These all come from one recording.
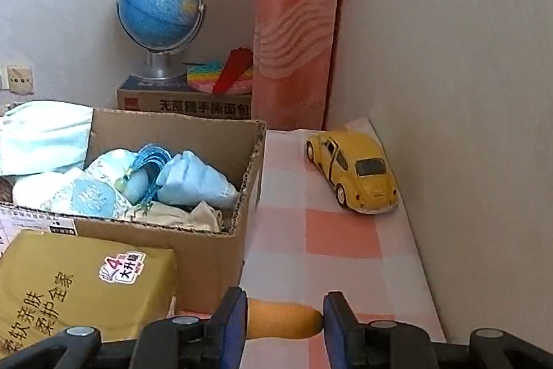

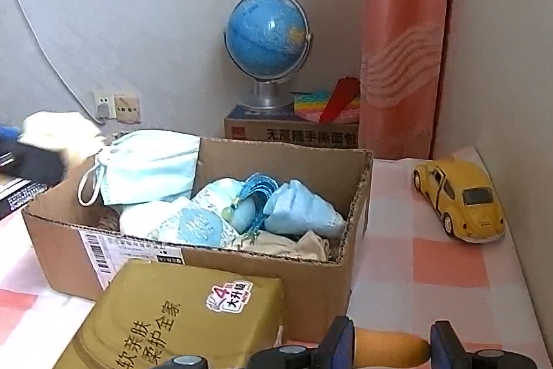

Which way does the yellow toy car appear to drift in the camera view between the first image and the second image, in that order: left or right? Right
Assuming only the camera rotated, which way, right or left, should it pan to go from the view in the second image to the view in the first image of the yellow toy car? Right
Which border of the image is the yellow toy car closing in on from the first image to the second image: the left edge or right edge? Right edge
